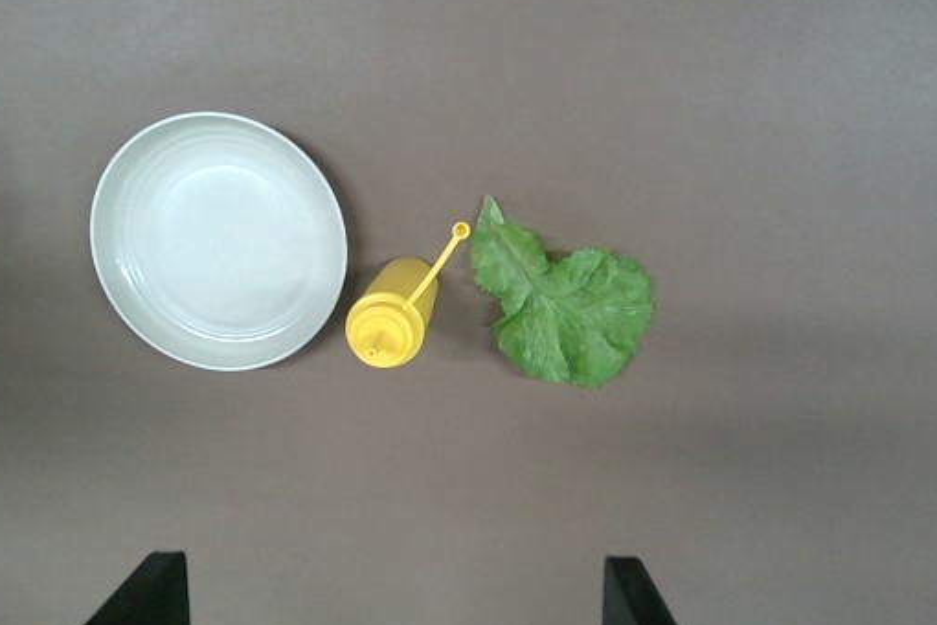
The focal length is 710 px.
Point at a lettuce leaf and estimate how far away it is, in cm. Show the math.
Location: (577, 313)
Endpoints: (474, 270), (639, 342)
Span in the image = sqrt((639 - 474)^2 + (342 - 270)^2) = 180 px
Physical span: about 14.0 cm
Distance = focal length * physical span / span in the image = 710 * 14.0 / 180 = 55.2 cm
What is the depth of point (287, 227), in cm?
54.9
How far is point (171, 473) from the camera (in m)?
0.614
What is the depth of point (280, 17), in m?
0.517
